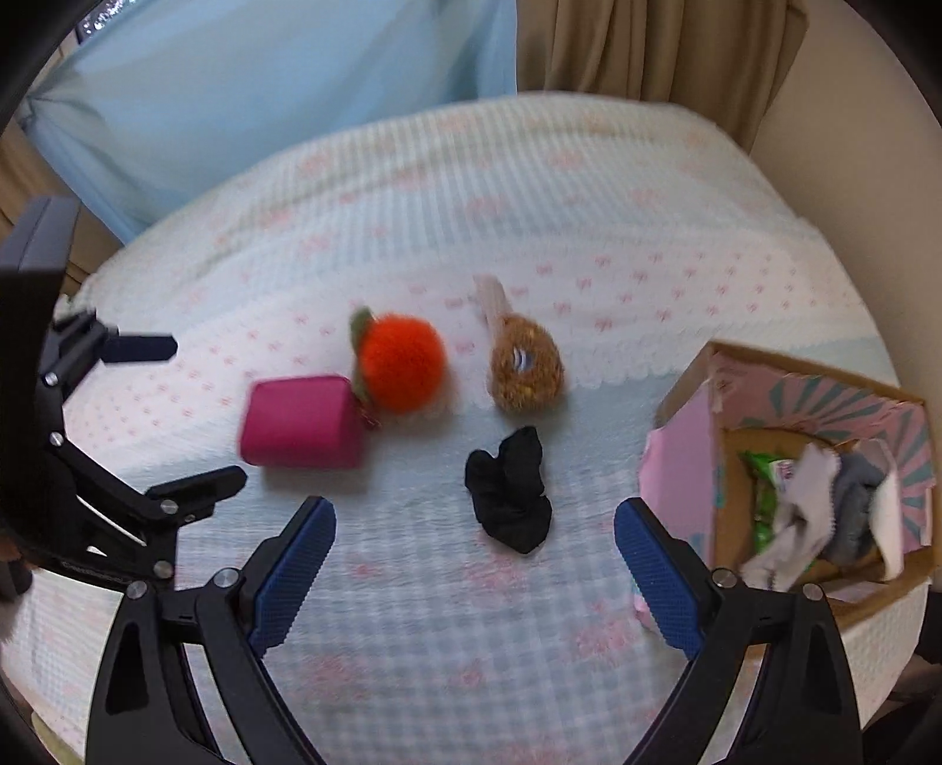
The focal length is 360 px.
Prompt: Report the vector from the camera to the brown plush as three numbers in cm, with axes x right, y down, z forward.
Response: (3.6, -2.8, 24.5)

